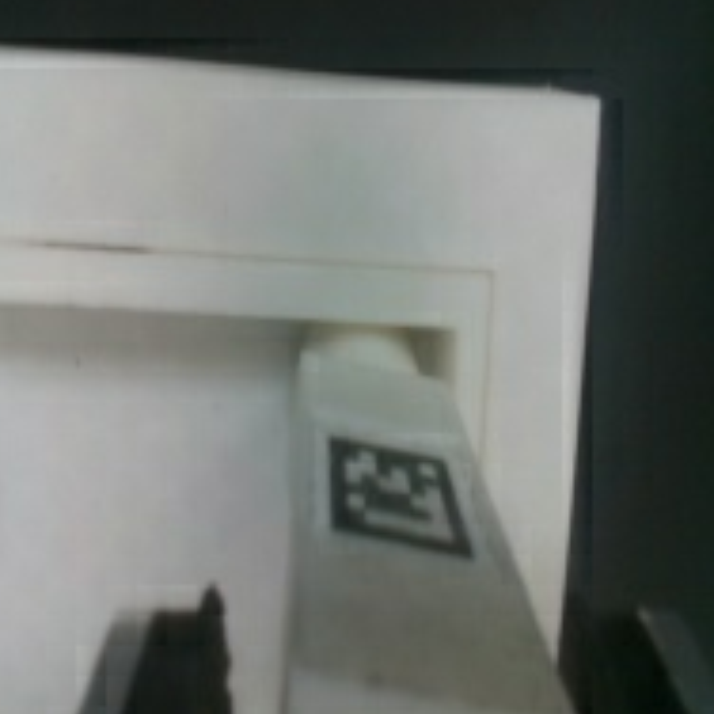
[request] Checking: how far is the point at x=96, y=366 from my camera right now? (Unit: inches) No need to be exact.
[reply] Its depth is about 6 inches.
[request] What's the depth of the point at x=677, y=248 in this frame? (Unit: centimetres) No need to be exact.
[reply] That's 15 centimetres.
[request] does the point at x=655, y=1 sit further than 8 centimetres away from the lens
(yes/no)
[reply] Yes
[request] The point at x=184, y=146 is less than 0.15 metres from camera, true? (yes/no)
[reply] Yes
